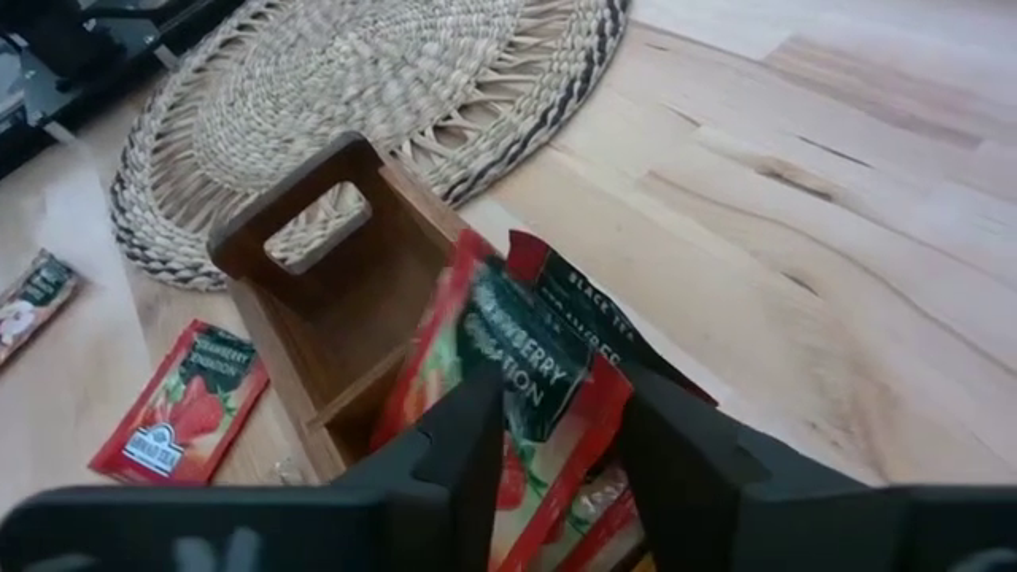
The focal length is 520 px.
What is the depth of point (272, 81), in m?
0.362
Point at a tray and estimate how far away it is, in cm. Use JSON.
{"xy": [329, 310], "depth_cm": 21.4}
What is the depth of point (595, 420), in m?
0.098
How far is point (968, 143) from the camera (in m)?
0.182
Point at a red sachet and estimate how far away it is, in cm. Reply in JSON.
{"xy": [164, 450], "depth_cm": 21.5}
